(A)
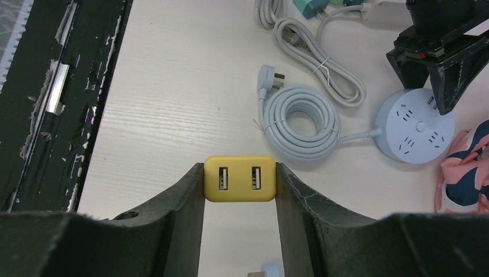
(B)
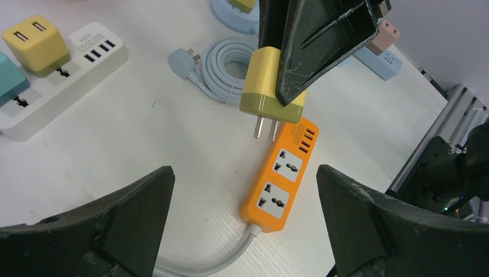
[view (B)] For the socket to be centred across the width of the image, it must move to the right.
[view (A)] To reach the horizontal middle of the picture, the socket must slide left.
